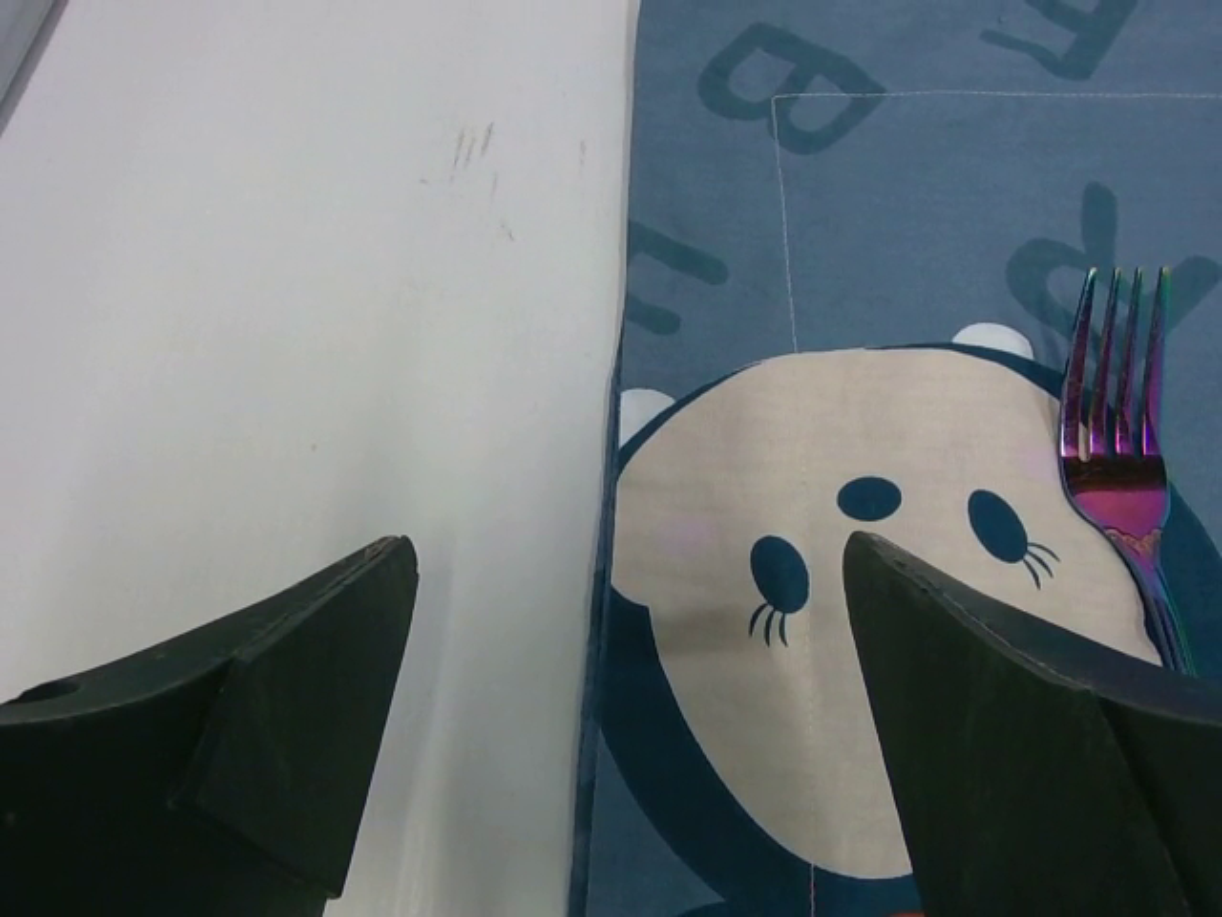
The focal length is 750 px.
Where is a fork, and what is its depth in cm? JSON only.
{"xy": [1114, 469], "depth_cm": 19.0}
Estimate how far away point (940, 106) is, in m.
0.24
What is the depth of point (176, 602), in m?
0.19
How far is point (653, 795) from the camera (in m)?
0.16
